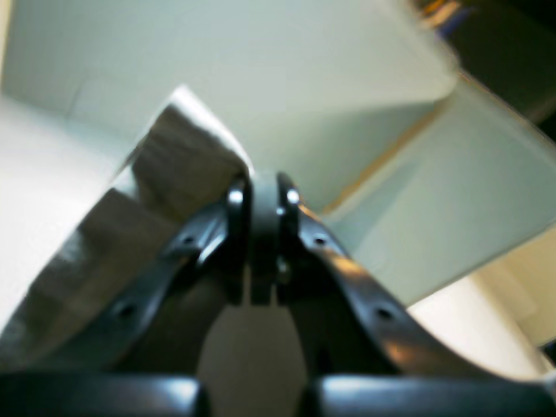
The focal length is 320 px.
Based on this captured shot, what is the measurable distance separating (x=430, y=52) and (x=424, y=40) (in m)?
0.032

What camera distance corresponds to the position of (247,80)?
57.7 cm

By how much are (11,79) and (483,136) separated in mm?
878

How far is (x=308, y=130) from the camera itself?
0.690 metres

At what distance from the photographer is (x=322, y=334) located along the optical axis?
0.079m

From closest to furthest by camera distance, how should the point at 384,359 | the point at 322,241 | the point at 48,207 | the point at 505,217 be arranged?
the point at 384,359
the point at 322,241
the point at 48,207
the point at 505,217

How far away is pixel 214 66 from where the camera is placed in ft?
1.782

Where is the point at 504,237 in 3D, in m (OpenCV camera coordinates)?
(0.428, 0.056, 0.626)

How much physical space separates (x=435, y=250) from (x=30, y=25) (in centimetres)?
84.9

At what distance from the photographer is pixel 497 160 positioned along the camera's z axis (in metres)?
0.650

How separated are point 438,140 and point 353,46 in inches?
12.93

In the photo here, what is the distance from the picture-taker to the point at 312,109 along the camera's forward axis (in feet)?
2.136

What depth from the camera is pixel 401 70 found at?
0.617m

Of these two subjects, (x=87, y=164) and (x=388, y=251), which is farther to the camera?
(x=388, y=251)

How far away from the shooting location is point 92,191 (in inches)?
19.54

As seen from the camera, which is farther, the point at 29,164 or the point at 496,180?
the point at 496,180

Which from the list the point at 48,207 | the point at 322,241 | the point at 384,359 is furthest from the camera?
the point at 48,207

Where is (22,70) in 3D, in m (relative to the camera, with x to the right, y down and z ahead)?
(-0.409, -0.222, 0.472)

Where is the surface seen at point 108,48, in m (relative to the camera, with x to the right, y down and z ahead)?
(-0.267, -0.251, 0.477)

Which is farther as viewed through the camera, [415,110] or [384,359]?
[415,110]

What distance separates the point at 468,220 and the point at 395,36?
15.59 inches

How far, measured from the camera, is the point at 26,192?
0.428m

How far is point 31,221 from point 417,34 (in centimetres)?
68.5
